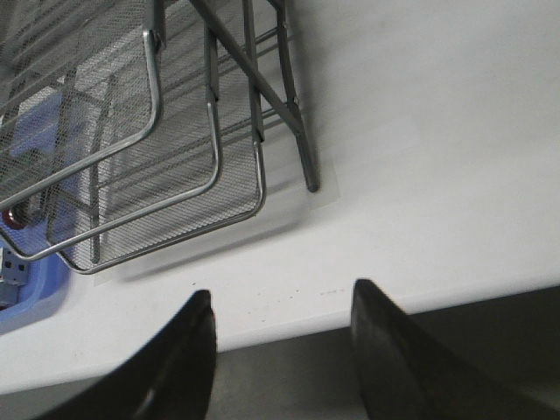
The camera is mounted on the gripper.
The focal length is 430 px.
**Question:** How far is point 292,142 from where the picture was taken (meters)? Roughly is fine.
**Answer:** 0.41 meters

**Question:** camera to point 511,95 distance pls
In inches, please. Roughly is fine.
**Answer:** 13 inches

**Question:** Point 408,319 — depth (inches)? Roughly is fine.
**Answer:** 3 inches

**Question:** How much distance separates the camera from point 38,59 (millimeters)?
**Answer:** 410 millimeters

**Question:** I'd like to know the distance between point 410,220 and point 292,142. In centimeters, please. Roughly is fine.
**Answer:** 14 centimeters

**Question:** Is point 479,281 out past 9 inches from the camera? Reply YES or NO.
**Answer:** YES

